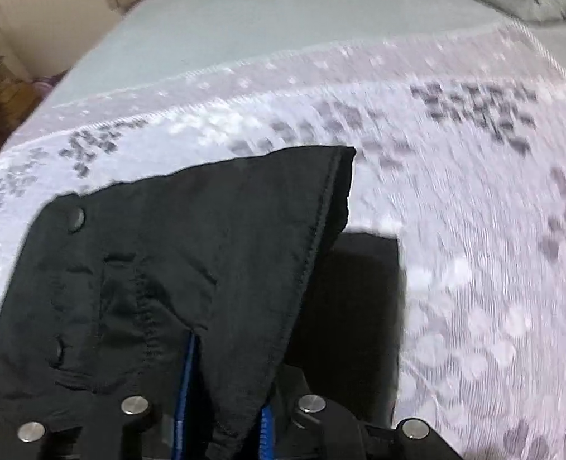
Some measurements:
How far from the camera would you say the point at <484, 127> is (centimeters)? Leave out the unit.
34
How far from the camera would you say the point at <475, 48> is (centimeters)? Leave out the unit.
44
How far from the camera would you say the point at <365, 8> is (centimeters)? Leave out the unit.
63
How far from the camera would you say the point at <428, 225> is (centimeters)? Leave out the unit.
27
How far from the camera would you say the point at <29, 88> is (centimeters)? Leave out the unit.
179
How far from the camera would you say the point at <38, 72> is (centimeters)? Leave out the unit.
196
